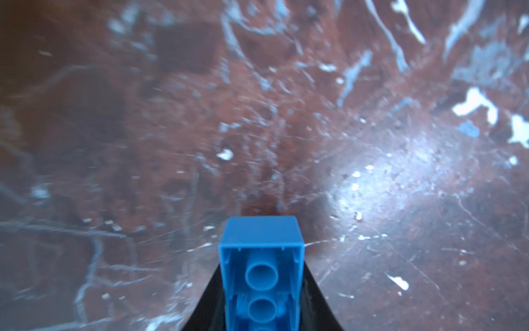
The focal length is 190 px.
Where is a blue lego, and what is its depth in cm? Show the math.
Position in the image: (261, 246)
Edges: (221, 273), (302, 273)
Size in pixels = 302 - 221 = 81 px
Actual size ≈ 3.2 cm
Depth = focal length × actual size / size in pixels = 190 × 3.2 / 81 = 7.5 cm
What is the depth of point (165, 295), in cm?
12.6
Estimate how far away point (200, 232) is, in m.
0.109
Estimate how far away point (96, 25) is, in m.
0.086
